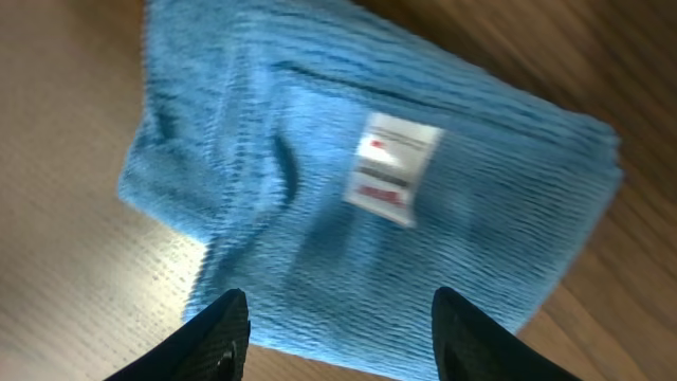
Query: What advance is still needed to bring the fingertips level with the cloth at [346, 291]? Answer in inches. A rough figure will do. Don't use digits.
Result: One inch
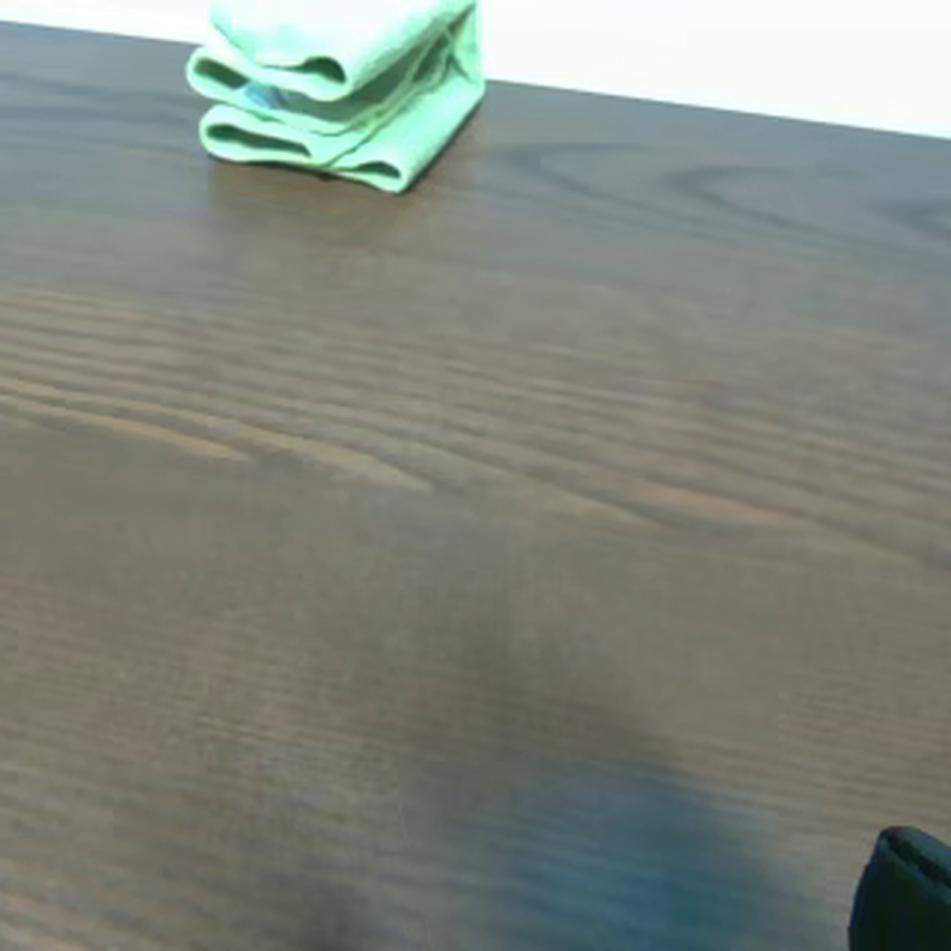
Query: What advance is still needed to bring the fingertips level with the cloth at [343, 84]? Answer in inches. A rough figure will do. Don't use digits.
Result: Sixteen inches
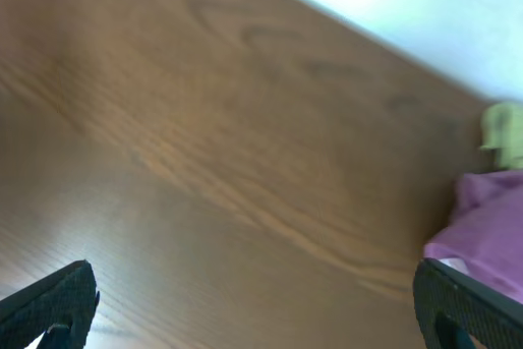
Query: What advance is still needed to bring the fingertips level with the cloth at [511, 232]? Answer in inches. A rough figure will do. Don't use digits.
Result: Ten inches
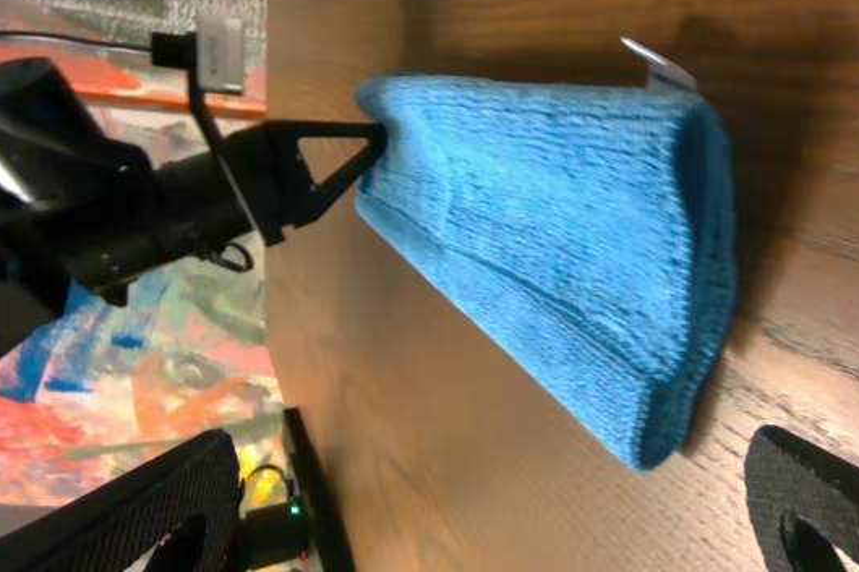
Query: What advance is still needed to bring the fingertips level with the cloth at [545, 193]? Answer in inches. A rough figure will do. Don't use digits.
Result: Four inches
